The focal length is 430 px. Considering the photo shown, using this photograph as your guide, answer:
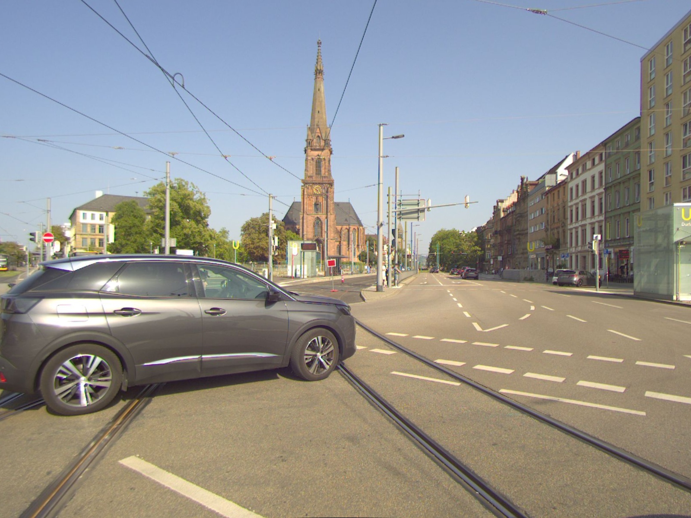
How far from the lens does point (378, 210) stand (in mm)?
24066

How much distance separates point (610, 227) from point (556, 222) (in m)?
21.5

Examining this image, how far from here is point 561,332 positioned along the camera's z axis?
796 cm

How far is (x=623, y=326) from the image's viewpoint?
28.1 ft

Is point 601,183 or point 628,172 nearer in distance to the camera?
point 628,172

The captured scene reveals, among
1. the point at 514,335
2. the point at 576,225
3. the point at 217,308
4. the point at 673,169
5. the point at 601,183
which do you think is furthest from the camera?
the point at 576,225

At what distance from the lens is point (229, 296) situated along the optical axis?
496 centimetres

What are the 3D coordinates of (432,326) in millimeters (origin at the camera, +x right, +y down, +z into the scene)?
(1804, 1344, 8827)

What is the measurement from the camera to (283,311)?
5.34 metres

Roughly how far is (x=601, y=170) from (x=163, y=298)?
6121 centimetres

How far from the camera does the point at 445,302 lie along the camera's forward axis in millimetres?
13868

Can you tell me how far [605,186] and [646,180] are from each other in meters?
9.85

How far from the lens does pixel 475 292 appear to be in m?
17.6

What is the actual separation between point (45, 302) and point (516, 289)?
1887 centimetres

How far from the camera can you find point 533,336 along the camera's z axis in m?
7.60

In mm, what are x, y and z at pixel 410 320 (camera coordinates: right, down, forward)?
(1445, 1330, 9513)

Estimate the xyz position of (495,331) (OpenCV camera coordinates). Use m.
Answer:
(2.89, 1.34, 8.16)

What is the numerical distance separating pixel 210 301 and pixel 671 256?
21.6 m

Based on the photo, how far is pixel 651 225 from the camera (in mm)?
20360

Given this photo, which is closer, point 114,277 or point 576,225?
point 114,277

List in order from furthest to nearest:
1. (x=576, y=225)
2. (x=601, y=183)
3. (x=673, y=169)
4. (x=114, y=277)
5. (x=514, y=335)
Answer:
(x=576, y=225) > (x=601, y=183) > (x=673, y=169) > (x=514, y=335) > (x=114, y=277)

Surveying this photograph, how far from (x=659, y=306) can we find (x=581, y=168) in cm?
5509

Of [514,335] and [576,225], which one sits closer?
[514,335]
